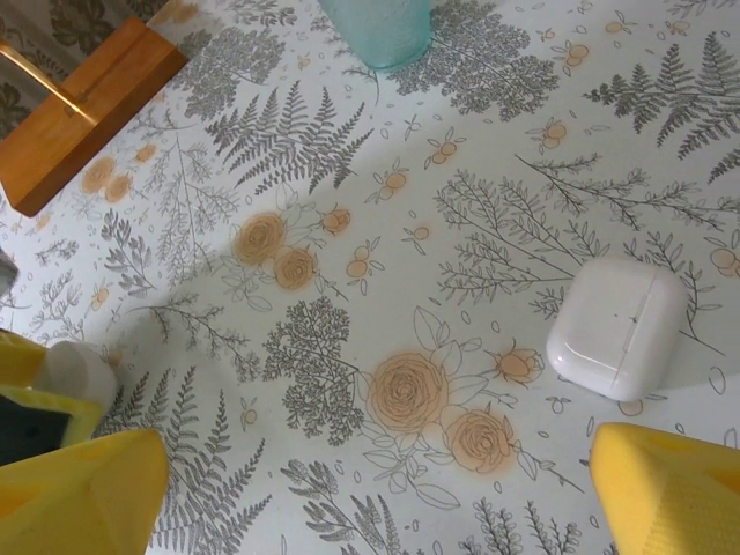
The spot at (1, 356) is 2.3 inches above the table.
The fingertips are 4.9 inches off the table.
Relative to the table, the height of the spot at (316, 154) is 0.0 inches.
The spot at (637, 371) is 0.8 inches above the table.
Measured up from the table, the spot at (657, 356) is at 0.7 inches.
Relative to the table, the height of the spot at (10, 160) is 0.7 inches.
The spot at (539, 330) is 0.0 inches above the table.
